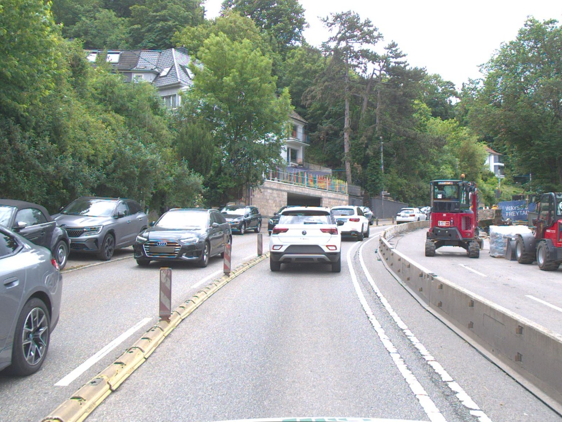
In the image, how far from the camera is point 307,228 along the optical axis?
518 inches

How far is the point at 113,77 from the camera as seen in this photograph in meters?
28.7

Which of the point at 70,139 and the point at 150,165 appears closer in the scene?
the point at 70,139

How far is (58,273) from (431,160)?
75.8m

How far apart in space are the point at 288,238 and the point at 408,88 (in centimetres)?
5403

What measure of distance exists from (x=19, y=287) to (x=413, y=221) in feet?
123

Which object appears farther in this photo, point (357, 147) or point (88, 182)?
point (357, 147)

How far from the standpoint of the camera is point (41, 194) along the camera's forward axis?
1740cm

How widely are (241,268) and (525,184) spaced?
31.8m

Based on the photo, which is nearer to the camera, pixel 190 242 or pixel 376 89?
pixel 190 242

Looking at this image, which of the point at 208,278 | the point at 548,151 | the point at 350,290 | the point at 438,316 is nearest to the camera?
the point at 438,316

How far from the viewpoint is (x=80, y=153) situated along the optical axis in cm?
1989

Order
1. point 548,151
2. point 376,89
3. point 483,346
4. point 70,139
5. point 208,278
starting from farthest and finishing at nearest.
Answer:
1. point 376,89
2. point 548,151
3. point 70,139
4. point 208,278
5. point 483,346

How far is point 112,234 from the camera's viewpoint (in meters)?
15.8

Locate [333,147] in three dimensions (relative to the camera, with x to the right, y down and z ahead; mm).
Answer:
(6724, -7756, 72579)

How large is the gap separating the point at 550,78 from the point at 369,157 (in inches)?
1277

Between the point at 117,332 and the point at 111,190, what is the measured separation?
17.3 m

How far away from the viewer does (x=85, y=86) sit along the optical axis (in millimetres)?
25600

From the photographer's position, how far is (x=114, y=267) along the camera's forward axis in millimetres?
14370

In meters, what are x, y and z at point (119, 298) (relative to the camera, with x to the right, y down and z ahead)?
(-2.72, 1.41, 9.67)

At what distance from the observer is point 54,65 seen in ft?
55.6

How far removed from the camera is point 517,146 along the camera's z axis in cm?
4088

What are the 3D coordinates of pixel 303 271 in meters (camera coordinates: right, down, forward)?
(0.57, 1.44, 14.17)
